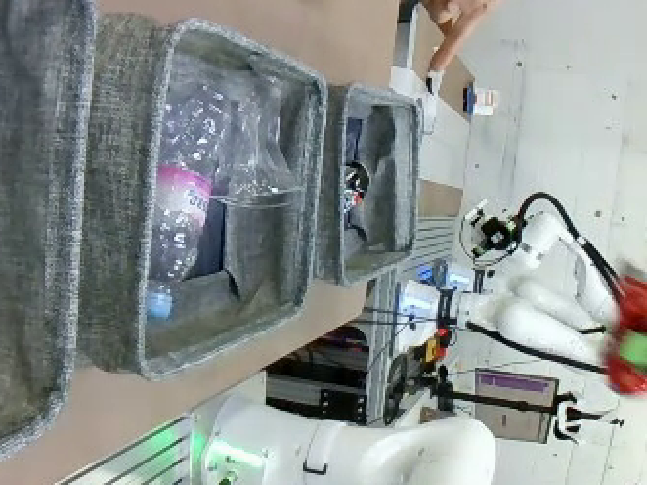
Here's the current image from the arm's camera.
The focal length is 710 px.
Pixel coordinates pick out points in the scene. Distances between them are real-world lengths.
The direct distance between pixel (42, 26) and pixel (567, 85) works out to 3.46 metres.
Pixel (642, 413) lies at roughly 3.30 metres from the camera.
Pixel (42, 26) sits 0.31 metres from the camera.
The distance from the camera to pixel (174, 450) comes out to 0.90 metres.
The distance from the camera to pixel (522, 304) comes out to 1.79 metres.
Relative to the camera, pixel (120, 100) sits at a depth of 0.39 metres.
